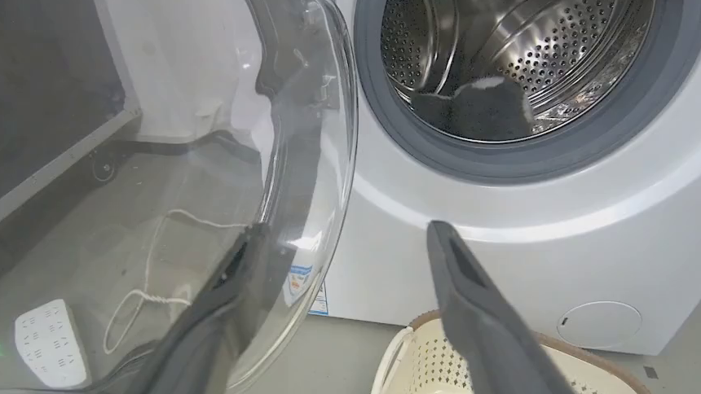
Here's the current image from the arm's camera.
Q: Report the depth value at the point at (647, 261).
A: 49.5 cm
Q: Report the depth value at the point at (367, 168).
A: 51.8 cm
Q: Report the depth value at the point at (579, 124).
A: 46.5 cm
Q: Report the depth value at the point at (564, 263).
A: 52.1 cm
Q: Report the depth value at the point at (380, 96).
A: 45.9 cm
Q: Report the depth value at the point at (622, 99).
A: 43.0 cm
